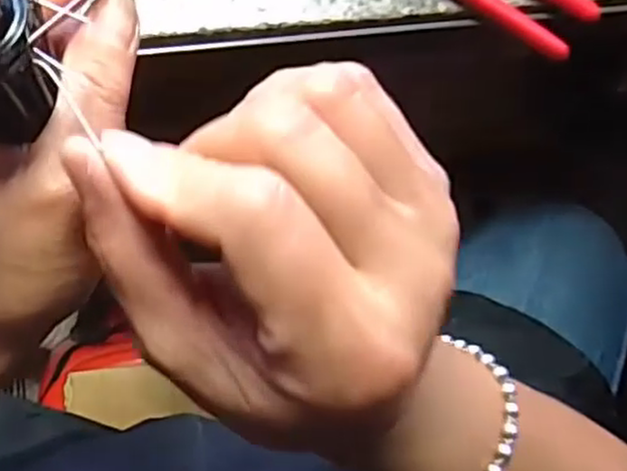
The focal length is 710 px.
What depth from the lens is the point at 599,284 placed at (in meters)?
0.557

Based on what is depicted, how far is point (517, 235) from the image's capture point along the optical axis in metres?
0.561

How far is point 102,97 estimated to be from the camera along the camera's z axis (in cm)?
17.1

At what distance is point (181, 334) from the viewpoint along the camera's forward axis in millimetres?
167

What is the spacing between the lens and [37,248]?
170 millimetres

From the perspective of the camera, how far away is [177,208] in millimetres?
140

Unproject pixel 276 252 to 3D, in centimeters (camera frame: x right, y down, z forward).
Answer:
(-0.8, 0.2, 13.5)

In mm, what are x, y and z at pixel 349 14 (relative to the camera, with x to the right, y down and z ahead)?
(17, -112, 353)

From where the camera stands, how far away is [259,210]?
0.441 ft

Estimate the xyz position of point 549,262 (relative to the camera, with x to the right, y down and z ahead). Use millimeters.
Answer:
(161, 14, 549)

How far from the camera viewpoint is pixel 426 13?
35.8 centimetres

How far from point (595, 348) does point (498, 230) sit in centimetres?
9.7

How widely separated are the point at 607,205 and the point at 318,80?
106.2 centimetres

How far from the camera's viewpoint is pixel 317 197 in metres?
0.143
